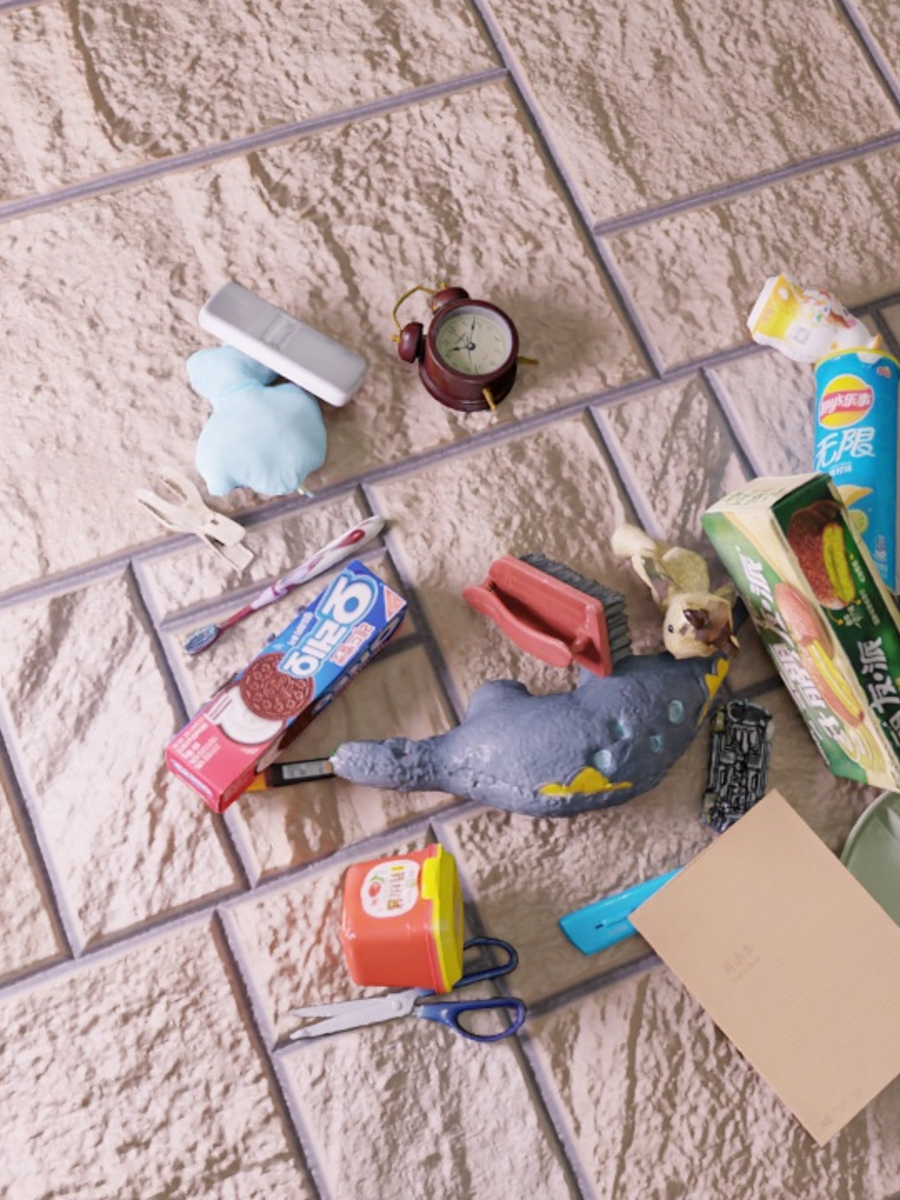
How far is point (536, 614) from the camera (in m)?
1.12
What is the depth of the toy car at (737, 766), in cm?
117.4
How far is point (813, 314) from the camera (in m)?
1.26
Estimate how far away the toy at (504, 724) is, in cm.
113.9
